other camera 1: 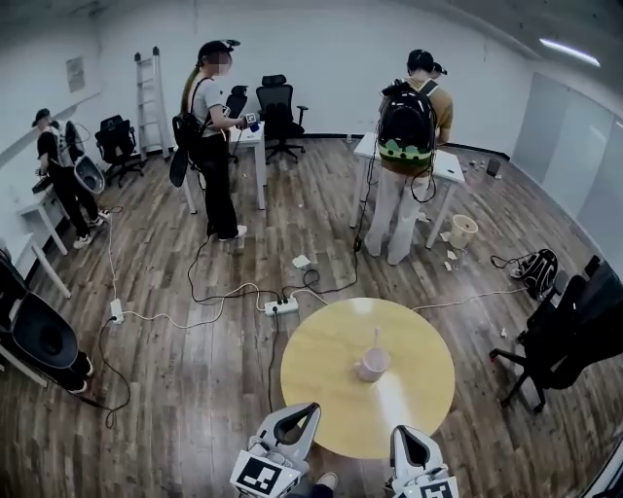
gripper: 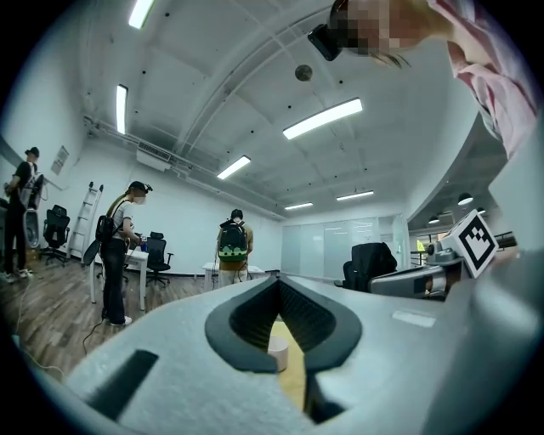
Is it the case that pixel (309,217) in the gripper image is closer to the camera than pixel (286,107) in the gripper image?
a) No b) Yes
a
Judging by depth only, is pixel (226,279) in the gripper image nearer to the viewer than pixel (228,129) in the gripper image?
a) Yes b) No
a
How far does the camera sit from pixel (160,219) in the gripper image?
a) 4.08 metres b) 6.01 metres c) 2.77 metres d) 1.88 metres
c
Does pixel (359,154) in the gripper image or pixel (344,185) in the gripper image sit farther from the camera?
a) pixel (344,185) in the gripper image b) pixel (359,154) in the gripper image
a
